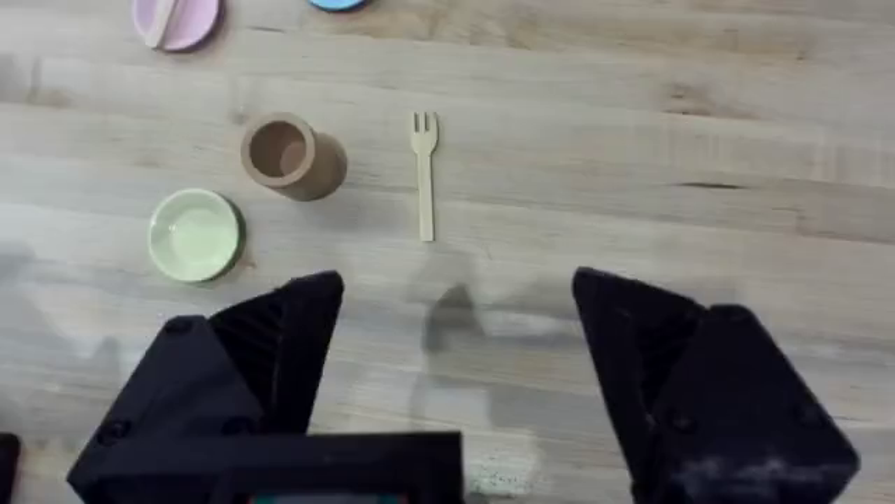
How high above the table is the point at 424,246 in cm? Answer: 0.0
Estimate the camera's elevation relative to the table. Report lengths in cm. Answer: 42.4
